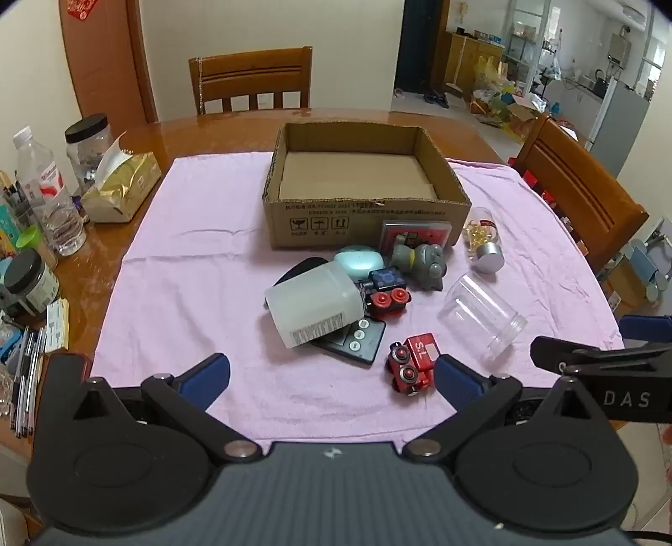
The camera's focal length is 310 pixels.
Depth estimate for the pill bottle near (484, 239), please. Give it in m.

The camera is 0.375 meters from the pill bottle near (484, 239).

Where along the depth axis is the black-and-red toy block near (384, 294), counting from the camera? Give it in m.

0.320 meters from the camera.

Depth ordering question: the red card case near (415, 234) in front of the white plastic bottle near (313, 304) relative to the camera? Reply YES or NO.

NO

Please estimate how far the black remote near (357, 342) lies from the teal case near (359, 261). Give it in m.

Straight line: 0.098 meters.

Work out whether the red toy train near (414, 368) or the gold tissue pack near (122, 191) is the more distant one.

The gold tissue pack is the farther one.

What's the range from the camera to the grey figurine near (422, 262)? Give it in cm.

Close to 34.2 centimeters.

